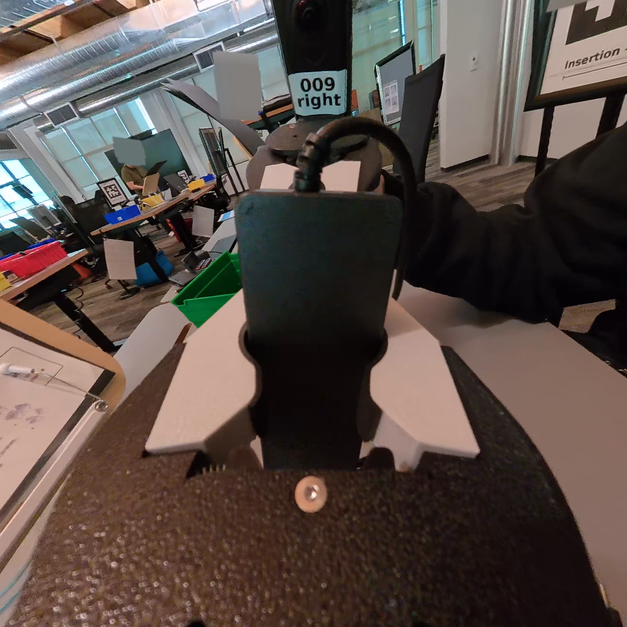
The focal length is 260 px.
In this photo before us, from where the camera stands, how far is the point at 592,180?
0.280 meters

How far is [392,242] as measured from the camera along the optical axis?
0.246 ft

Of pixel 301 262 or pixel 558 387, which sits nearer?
pixel 301 262

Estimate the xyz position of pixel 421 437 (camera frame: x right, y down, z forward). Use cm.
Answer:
(2.6, 3.0, 6.4)

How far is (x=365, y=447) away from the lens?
262 millimetres

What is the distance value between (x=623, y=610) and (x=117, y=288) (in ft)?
14.985

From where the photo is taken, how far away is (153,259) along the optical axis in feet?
10.090

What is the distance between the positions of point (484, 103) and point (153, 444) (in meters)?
4.634

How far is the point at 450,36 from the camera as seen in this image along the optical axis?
9.495 feet

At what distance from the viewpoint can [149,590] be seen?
1.54 inches

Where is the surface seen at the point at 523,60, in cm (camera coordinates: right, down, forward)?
(213.8, -257.0, 267.3)

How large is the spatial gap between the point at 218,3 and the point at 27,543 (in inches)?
238.98

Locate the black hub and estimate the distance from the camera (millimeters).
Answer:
(317, 264), 78 millimeters

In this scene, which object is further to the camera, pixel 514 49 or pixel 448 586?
pixel 514 49

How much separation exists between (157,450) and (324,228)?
69 mm

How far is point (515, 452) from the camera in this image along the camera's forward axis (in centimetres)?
6.1

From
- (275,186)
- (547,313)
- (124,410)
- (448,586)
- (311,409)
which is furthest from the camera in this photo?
(547,313)

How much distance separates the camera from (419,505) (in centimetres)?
4.9
